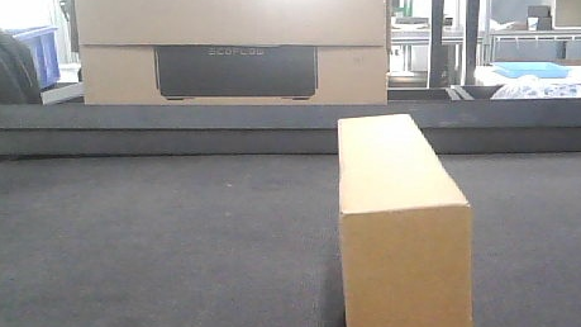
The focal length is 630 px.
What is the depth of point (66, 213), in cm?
73.3
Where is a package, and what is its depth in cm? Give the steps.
Position in the image: (406, 219)
Edges: (342, 262), (470, 260)
Size in the image = √((470 − 342)² + (262 − 260)²) = 128 px
Physical size ≈ 5.2 cm
Distance = focal length × physical size / size in the image = 630 × 5.2 / 128 = 25.6 cm
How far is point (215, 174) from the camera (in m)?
0.885
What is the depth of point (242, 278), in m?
0.551
